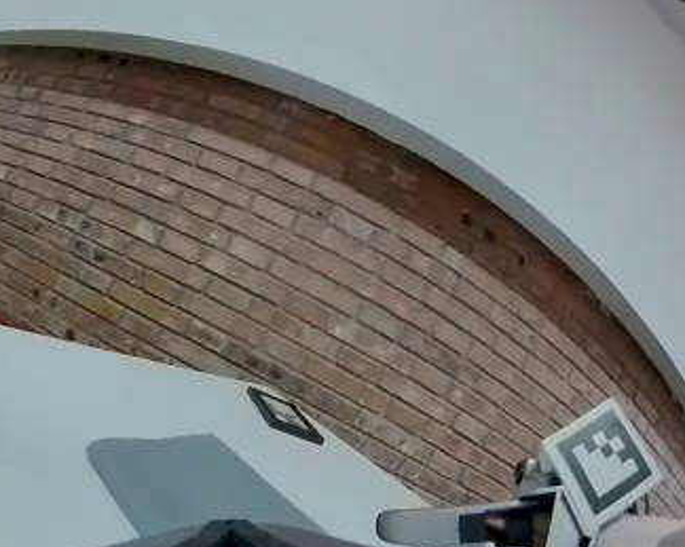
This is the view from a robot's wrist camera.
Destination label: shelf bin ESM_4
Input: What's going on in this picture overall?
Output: The camera is tilted, looking at an arched expanse of reddish-brown brick bordered by smooth white surfaces. A small dark-framed item sits against the white area below the brick, near a grey shadow-like shape. Parts of some equipment show along the bottom, including a square black-and-white patterned marker at the lower right.
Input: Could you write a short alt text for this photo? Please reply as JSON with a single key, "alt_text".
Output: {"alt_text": "Tilted view of a curved brick ceiling with white surfaces around it, a small dark-framed item, and a black-and-white square marker in the lower right corner."}
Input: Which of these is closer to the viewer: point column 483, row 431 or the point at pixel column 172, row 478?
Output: The point at pixel column 172, row 478.
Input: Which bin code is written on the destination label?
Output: ESM_4
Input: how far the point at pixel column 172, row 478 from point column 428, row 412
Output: ~73.1 cm.
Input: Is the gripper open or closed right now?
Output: Can't tell from this view
